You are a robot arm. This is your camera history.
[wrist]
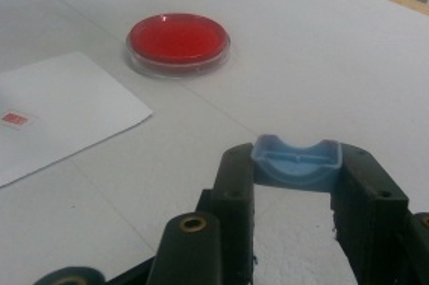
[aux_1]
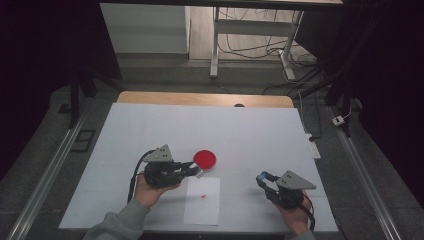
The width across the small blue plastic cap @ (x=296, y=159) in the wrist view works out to 1.0 cm.
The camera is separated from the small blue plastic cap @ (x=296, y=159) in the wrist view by 8.3 cm.
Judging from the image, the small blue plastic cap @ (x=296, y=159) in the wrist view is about 2.3 cm long.
